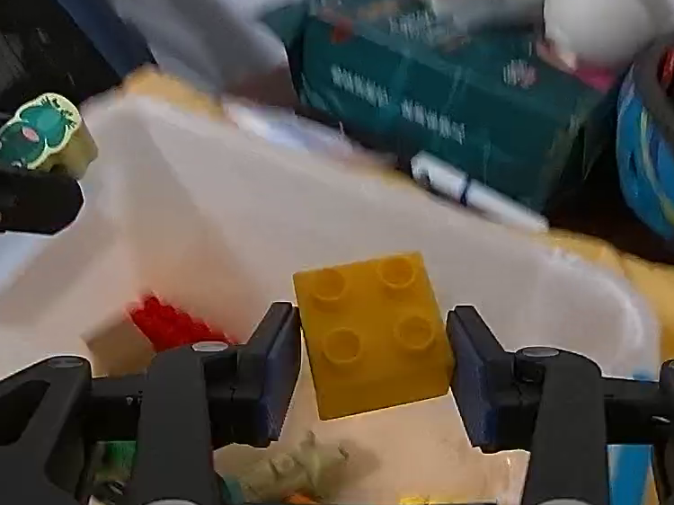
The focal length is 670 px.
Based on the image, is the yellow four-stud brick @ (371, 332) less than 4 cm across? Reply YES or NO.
YES.
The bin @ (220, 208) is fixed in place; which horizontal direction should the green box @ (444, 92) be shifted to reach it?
Left.
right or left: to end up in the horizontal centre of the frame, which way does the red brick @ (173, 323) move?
Right.
